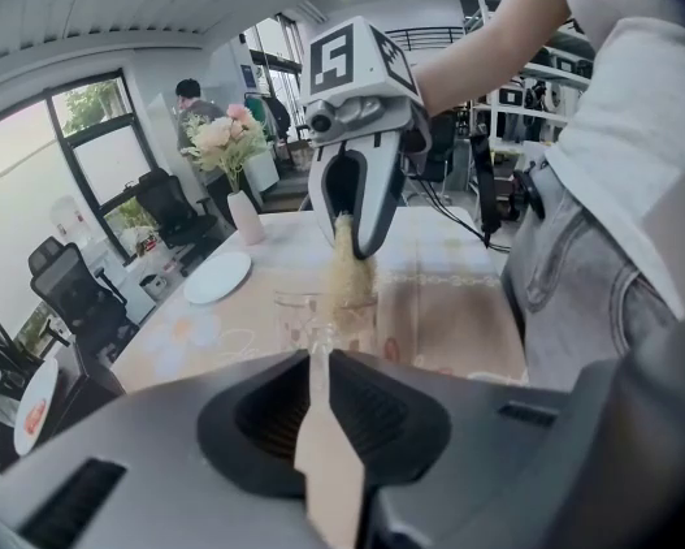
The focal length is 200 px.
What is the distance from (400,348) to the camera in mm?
215

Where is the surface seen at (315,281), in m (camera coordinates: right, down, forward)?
(-0.044, 0.012, 0.313)

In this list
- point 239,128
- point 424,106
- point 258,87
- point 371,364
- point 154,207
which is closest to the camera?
point 371,364

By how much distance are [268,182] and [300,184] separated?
50.2 centimetres

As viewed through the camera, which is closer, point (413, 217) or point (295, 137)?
point (413, 217)

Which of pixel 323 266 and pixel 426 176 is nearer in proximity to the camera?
pixel 323 266

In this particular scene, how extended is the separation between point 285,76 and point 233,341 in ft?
16.17

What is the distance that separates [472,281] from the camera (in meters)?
0.26

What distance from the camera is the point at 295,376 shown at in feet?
0.30

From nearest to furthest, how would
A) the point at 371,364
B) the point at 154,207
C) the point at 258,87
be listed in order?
the point at 371,364
the point at 154,207
the point at 258,87

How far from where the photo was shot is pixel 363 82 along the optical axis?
0.10m

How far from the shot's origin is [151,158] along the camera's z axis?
137.4 centimetres

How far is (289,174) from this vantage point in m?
2.98

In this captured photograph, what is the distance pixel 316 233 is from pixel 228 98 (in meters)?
2.81

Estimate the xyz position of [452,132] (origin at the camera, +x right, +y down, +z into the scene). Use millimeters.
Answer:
(1098, -1319, 1491)

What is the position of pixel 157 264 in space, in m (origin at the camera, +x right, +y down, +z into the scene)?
(-1.822, -0.056, 1.462)

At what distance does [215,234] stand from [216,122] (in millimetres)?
2030

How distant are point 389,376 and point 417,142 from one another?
0.609ft

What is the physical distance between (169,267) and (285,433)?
7.510ft

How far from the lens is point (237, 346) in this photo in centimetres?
23.9

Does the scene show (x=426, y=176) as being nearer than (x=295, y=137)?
Yes

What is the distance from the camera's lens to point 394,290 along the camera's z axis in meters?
0.28

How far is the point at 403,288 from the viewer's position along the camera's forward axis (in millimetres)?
277
